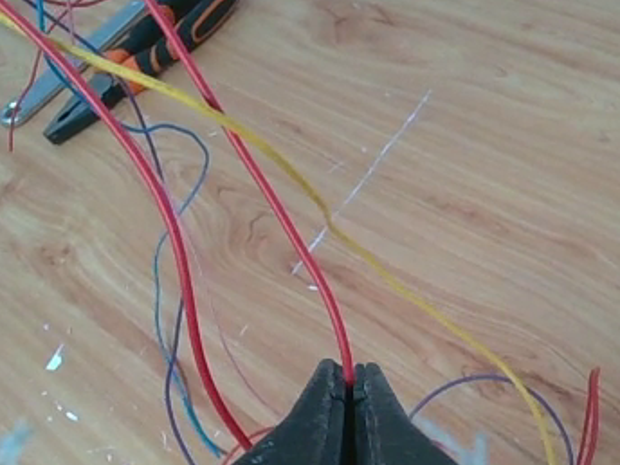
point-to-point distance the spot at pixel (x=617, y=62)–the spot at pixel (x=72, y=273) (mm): 381
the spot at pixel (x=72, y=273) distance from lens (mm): 460
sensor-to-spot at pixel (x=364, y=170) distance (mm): 452
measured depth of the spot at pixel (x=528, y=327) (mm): 353
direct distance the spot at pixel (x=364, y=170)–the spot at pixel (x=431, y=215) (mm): 60
